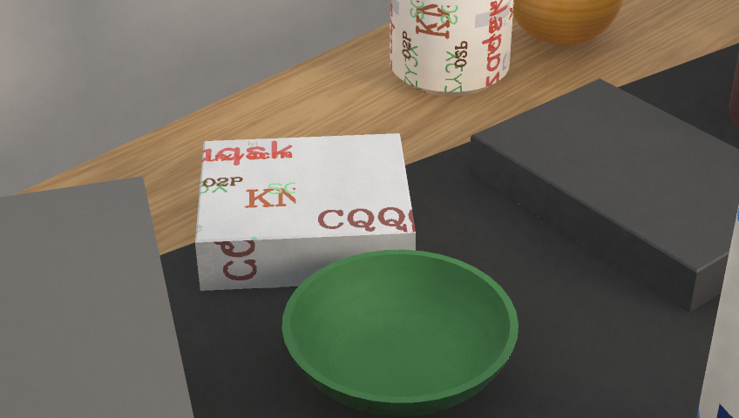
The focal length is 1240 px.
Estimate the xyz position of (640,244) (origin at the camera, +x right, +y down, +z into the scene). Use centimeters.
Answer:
(11.0, 1.4, 50.2)

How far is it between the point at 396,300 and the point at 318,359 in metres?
0.045

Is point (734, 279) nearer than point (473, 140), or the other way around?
point (734, 279)

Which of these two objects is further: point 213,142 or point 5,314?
point 213,142

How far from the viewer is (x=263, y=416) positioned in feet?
1.471

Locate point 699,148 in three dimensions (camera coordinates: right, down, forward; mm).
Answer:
(148, -27, 555)

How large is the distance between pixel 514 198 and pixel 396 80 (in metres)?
0.127

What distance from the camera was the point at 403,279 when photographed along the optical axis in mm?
490

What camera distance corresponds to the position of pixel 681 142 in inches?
22.01

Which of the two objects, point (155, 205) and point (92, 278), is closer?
point (92, 278)

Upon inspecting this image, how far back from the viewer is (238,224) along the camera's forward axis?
50.2 cm

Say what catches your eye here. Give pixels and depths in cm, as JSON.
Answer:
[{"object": "box", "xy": [622, 185], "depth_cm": 53.1}]

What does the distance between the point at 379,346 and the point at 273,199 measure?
0.273ft

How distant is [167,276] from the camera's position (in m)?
0.517

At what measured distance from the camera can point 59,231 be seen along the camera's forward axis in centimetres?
39.0

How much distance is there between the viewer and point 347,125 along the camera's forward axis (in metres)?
0.617

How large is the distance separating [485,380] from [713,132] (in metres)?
0.239

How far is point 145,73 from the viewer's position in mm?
845
